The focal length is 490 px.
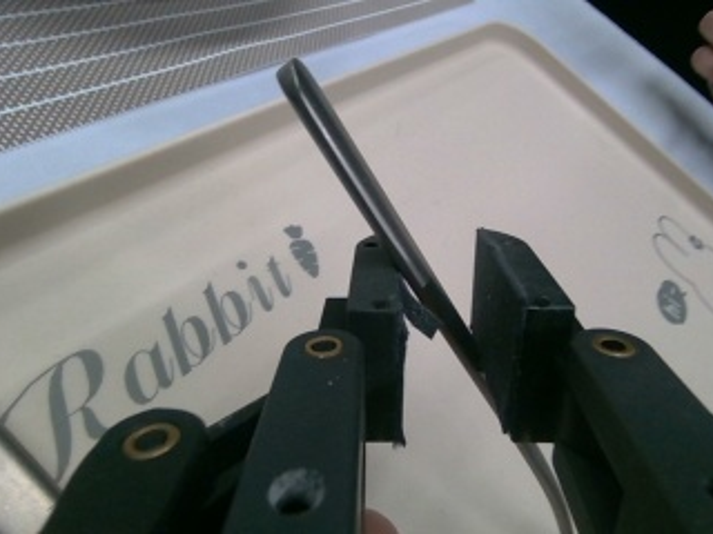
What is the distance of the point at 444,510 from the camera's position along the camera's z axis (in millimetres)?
132

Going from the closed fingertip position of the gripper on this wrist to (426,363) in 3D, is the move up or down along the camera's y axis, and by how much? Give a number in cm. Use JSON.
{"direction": "down", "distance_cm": 2.9}

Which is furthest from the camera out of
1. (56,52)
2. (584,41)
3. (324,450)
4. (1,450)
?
(584,41)

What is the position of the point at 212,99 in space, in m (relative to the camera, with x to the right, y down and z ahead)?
(-0.054, -0.064, 0.187)

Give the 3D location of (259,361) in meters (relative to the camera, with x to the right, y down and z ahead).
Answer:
(-0.026, 0.026, 0.135)

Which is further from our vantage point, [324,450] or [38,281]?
[38,281]

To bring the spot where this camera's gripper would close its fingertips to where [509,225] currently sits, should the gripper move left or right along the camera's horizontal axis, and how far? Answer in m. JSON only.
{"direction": "right", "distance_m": 0.051}

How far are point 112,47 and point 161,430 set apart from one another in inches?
6.61

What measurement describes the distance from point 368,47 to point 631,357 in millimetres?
228

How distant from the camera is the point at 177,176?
154mm

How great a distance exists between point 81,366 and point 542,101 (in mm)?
279

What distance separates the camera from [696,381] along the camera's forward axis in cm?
20.6

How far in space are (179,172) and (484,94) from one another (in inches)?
7.21

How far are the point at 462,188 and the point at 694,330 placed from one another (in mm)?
136

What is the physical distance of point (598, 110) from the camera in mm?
303

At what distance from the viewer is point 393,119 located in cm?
22.0

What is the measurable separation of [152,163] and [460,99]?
0.168 meters

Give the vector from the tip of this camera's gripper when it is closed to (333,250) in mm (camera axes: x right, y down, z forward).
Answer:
(-25, -8, 55)

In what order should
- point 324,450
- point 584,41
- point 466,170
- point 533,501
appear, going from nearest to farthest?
point 324,450 < point 533,501 < point 466,170 < point 584,41

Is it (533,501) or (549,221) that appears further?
(549,221)

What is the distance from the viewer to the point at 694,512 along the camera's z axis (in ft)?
0.144

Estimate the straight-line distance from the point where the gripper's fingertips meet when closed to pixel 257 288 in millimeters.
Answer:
59

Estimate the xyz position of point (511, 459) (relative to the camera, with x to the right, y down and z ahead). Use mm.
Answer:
(49, 61, 150)

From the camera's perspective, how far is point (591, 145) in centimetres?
28.4

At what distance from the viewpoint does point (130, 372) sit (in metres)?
0.121

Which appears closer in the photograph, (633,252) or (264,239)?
(264,239)

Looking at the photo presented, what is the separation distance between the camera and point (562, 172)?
0.255m
